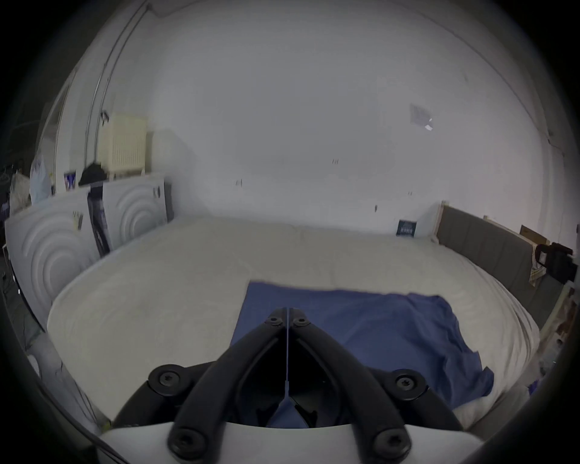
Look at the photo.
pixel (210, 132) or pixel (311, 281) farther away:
pixel (210, 132)
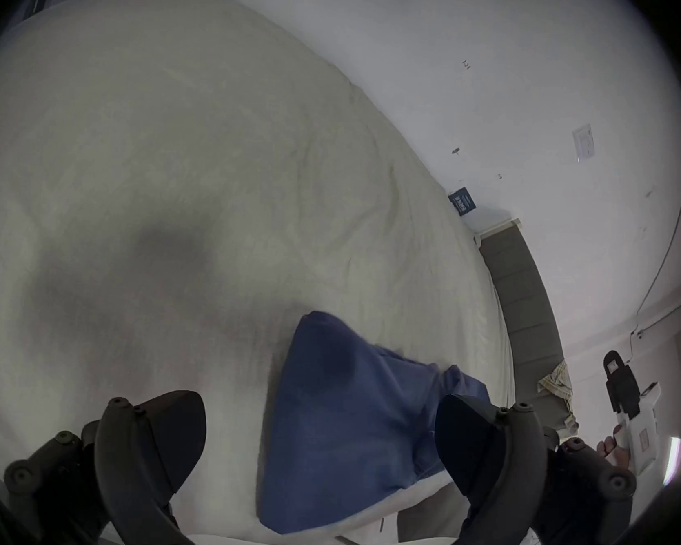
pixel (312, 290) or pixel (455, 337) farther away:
pixel (455, 337)
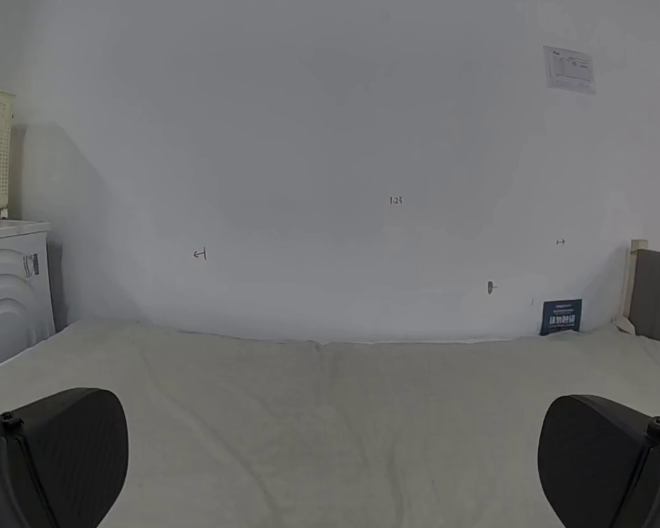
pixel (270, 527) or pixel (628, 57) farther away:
pixel (628, 57)
